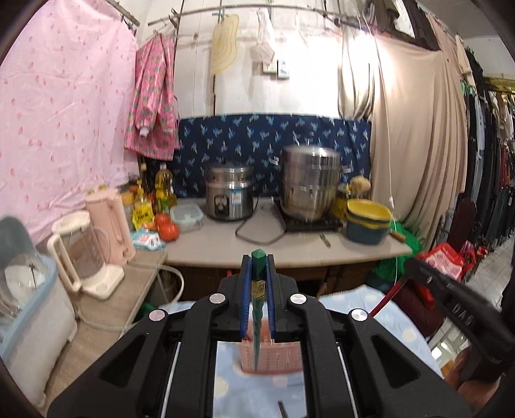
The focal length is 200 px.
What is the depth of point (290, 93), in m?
1.08
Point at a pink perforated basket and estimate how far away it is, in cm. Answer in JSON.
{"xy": [280, 357], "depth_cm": 28.8}
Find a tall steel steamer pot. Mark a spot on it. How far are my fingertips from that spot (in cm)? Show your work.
Where the fingertips would meet: pixel (257, 260), depth ≈ 13.1 cm
Tall steel steamer pot: pixel (311, 183), depth ≈ 79.6 cm
Forward = object depth - fingertip depth = 79.6 - 13.1 = 66.5 cm
Right of the fingertips ≈ 22.0 cm
Down from the fingertips ≈ -13.8 cm
Total distance = √(forward² + right² + down²) = √(66.5² + 22.0² + (-13.8)²) = 71.4 cm
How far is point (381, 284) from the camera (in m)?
0.88
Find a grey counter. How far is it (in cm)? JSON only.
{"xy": [290, 251], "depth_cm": 74.5}
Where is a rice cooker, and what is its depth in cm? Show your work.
Pixel: (230, 199)
Edge pixels: (205, 192), (252, 192)
Size in pixels = 252 - 205 = 47 px
Physical size ≈ 22.4 cm
Distance = focal length · physical size / size in pixels = 200 · 22.4 / 47 = 95.3 cm
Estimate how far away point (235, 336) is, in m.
0.06
